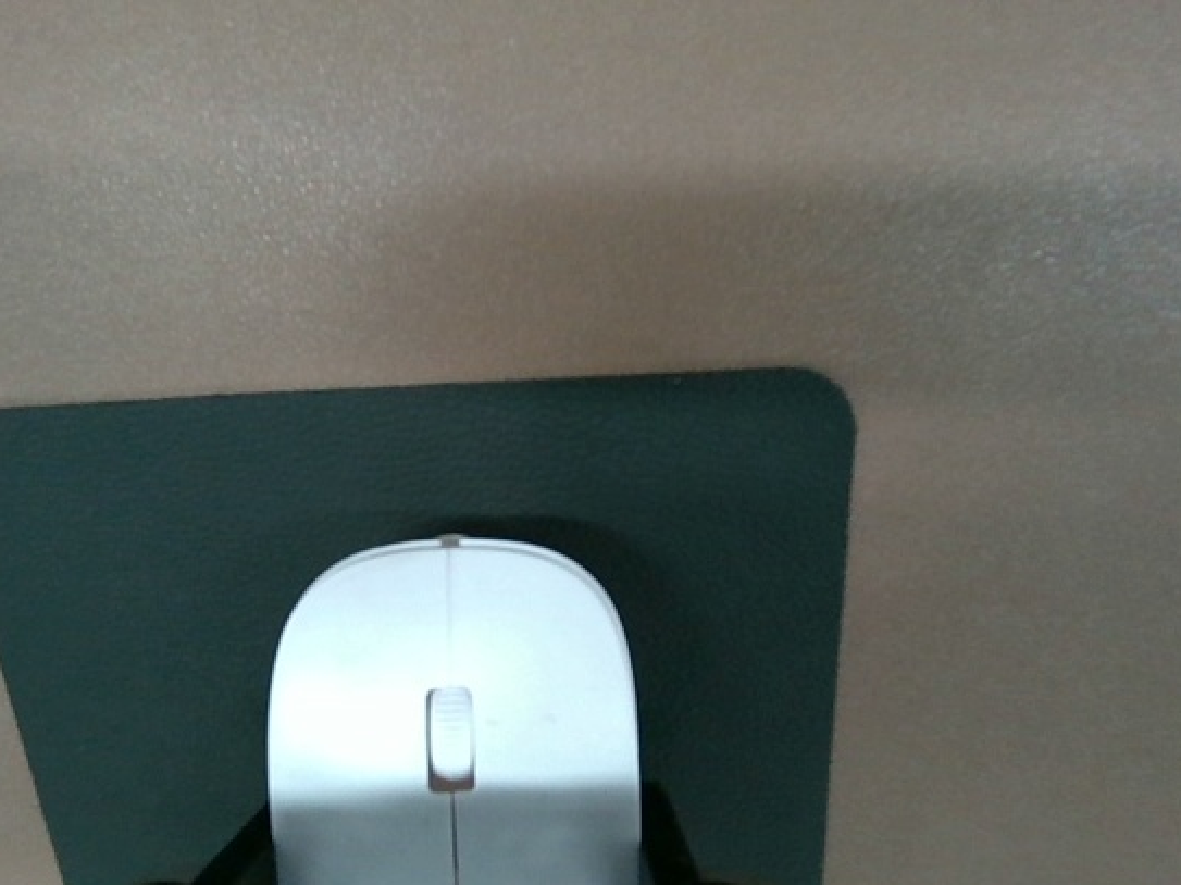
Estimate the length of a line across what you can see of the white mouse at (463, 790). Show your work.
Actual size ~ 5.5 cm
Edges: (270, 790), (638, 790)
Size in the image = 638 - 270 = 368 px
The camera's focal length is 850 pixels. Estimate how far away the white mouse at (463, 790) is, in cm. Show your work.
Depth = focal length * actual size / size in the image = 850 * 5.5 / 368 = 12.7 cm
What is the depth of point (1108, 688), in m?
0.156
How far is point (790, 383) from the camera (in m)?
0.141
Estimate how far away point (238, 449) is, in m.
0.151
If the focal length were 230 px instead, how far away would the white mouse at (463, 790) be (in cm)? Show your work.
Depth = focal length * actual size / size in the image = 230 * 5.5 / 368 = 3.4 cm
